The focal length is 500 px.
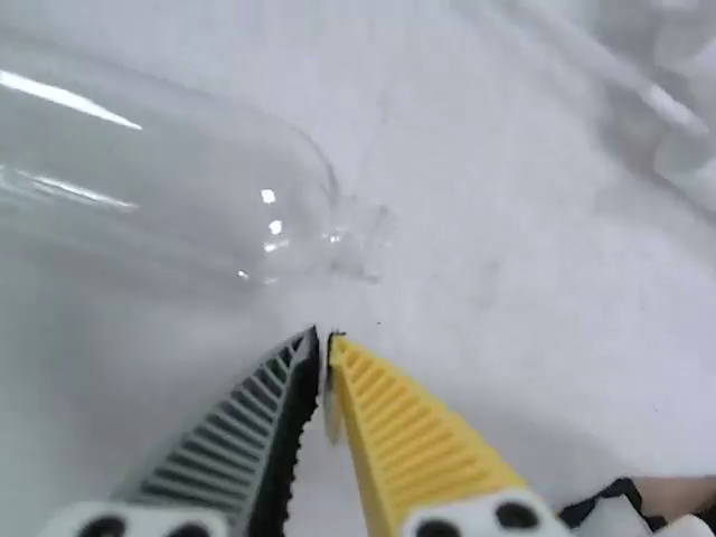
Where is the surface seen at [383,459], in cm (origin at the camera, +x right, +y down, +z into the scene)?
(0.4, 3.3, 8.9)

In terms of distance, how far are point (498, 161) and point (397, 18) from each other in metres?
0.04

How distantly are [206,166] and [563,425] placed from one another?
5.35 inches

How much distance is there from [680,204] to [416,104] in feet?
0.25

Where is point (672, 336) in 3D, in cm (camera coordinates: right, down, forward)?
(9.4, 1.9, 15.2)

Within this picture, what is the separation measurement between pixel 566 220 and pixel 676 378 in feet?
0.21

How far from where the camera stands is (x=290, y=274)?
0.483 feet

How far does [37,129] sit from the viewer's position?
0.13 meters

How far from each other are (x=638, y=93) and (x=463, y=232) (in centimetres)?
5.5

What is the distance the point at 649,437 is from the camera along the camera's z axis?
0.543 ft

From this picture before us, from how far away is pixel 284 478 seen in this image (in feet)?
0.30

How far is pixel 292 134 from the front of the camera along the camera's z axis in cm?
13.3

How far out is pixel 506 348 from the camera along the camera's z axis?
155 millimetres

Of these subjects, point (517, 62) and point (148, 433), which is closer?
point (517, 62)

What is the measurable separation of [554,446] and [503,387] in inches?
1.16

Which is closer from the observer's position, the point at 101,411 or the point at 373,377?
the point at 373,377

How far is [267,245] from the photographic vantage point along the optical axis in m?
0.14

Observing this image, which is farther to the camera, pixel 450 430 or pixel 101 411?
pixel 101 411

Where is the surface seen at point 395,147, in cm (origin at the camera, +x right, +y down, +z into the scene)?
(1.0, -3.3, 13.3)

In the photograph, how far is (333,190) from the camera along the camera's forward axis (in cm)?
13.8

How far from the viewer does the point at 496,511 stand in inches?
2.98
